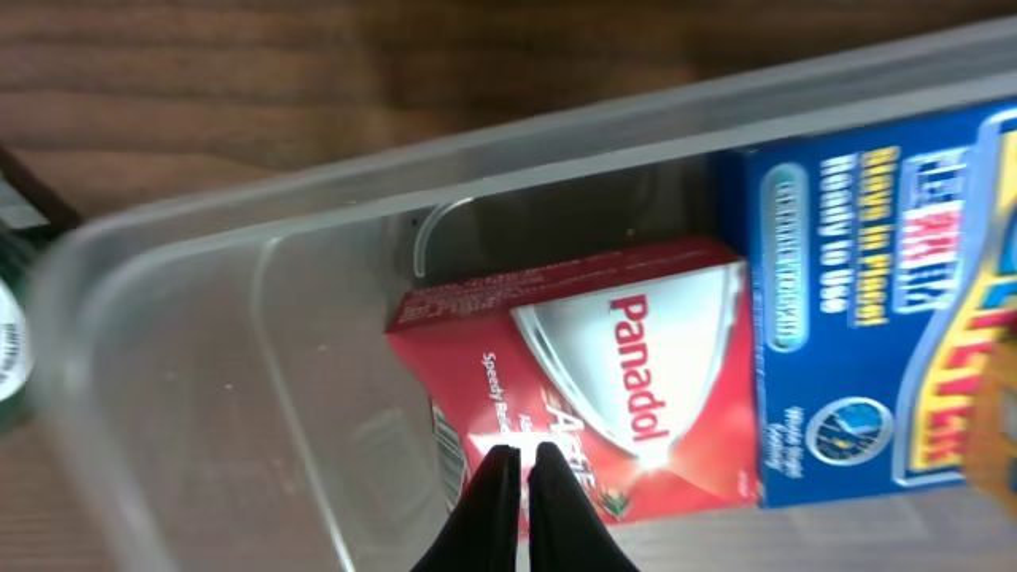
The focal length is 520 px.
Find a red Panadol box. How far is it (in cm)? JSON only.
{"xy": [583, 355], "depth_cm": 12.4}
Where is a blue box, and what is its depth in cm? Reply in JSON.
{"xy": [874, 237], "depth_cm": 11.4}
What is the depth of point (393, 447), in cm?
17.9
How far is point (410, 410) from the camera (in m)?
0.174
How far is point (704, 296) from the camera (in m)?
0.120
